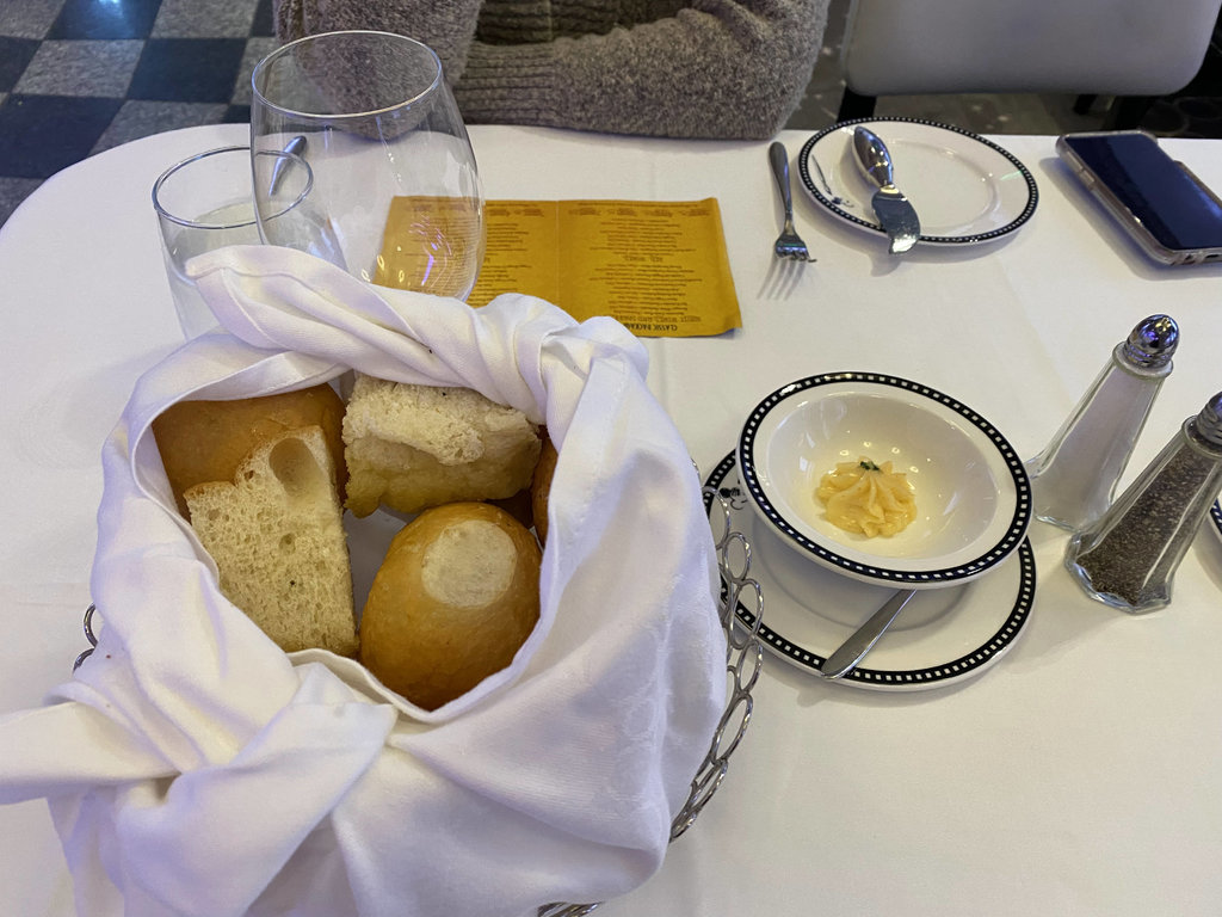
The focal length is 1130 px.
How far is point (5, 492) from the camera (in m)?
0.491
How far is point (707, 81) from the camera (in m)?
0.686
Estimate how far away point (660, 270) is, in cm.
62.9
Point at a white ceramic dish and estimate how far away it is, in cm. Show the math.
Position in the image: (847, 603)
Edge pixels: (705, 503), (1013, 645)
Apparent size = √((1013 − 705)² + (645 − 503)²) = 339 px
Actual size ≈ 13.8 cm
Distance = focal length × actual size ÷ apparent size = 1130 × 13.8 ÷ 339 = 46.0 cm
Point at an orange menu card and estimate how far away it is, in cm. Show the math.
Position in the image: (613, 262)
Edge pixels: (489, 242), (733, 282)
Apparent size = √((733 − 489)² + (282 − 242)²) = 247 px
Actual size ≈ 13.9 cm
Distance = focal length × actual size ÷ apparent size = 1130 × 13.9 ÷ 247 = 63.6 cm
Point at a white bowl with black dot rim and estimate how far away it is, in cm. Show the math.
Position in the image: (918, 448)
Edge pixels: (742, 430), (1028, 523)
Apparent size = √((1028 − 742)² + (523 − 430)²) = 301 px
Actual size ≈ 13.2 cm
Distance = focal length × actual size ÷ apparent size = 1130 × 13.2 ÷ 301 = 49.6 cm
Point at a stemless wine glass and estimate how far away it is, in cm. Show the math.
Position in the image: (370, 159)
Edge pixels: (295, 42), (458, 296)
Apparent size = √((458 − 295)² + (296 − 42)²) = 302 px
Actual size ≈ 12.9 cm
Distance = focal length × actual size ÷ apparent size = 1130 × 12.9 ÷ 302 = 48.3 cm
